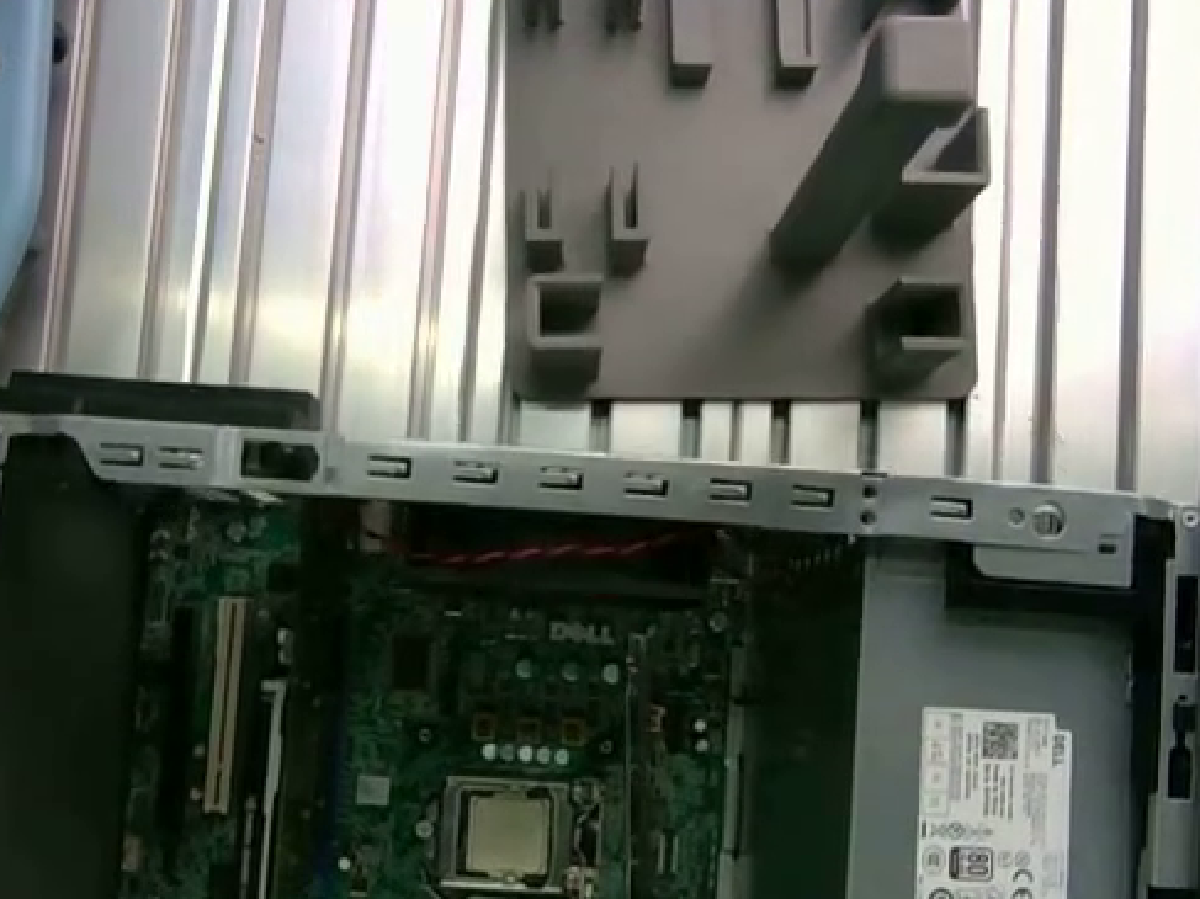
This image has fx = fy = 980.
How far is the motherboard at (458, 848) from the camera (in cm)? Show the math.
Actual span: about 24.2 cm
Endpoints: (127, 811), (715, 877)
Span in pixels = sqrt((715 - 127)^2 + (877 - 811)^2) = 592 px
Distance = focal length * actual span / span in pixels = 980 * 24.2 / 592 = 40.1 cm
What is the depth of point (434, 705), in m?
0.404
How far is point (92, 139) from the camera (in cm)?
42.2
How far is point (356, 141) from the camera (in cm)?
42.7
